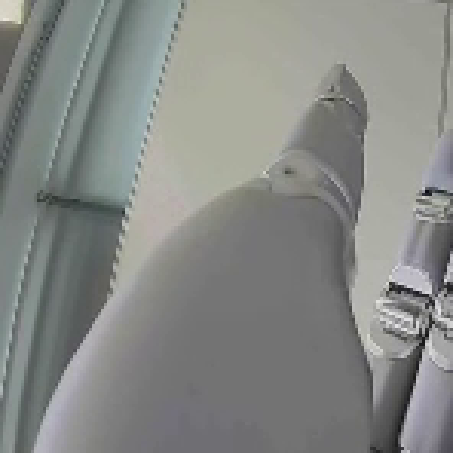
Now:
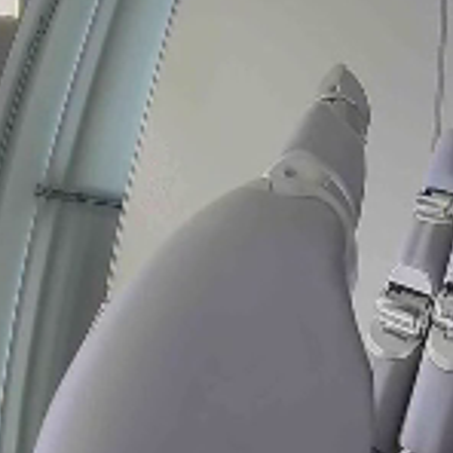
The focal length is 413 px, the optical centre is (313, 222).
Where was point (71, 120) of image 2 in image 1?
[74, 127]
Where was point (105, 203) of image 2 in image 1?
[107, 210]
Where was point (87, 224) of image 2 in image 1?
[88, 231]
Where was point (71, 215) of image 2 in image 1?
[73, 222]
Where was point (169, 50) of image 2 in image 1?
[173, 60]
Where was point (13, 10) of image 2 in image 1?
[17, 17]
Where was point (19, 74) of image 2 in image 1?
[23, 80]
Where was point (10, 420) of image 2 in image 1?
[9, 426]
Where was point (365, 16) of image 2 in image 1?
[369, 31]
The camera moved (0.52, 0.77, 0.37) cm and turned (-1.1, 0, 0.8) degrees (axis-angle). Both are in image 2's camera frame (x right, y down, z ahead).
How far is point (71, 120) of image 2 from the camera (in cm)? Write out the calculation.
Same point in image 1: (74, 127)
Lens distortion: too large to triangulate
Depth by eye ≈ 160.0 cm
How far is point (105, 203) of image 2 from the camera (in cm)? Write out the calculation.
Same point in image 1: (107, 210)
Lens distortion: too large to triangulate
Depth by eye ≈ 148.9 cm
